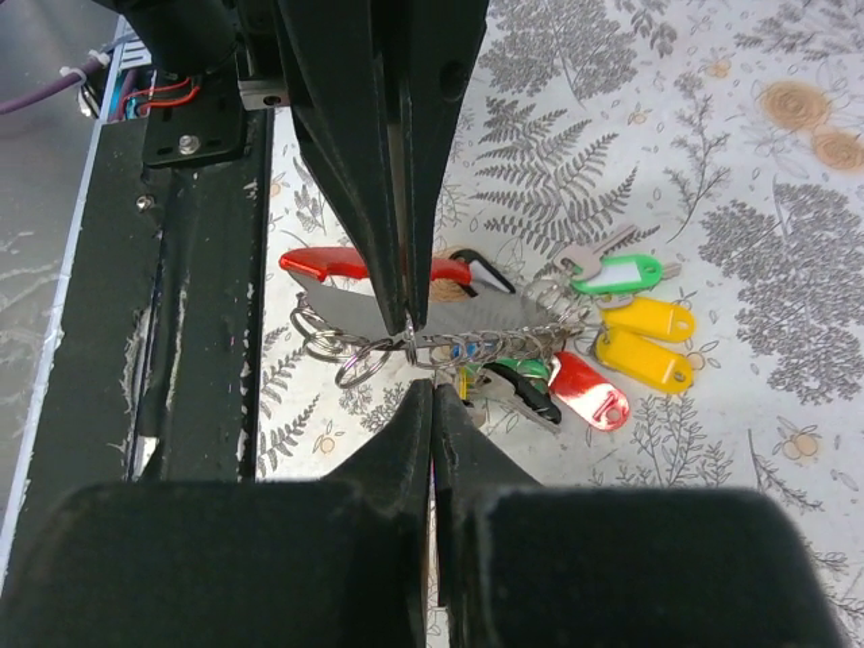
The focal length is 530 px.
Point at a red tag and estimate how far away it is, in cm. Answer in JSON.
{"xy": [581, 388], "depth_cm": 25.2}
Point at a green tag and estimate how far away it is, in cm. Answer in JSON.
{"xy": [631, 273], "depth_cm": 28.2}
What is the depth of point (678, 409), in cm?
25.8
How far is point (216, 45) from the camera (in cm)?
36.3
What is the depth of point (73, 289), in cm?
32.3
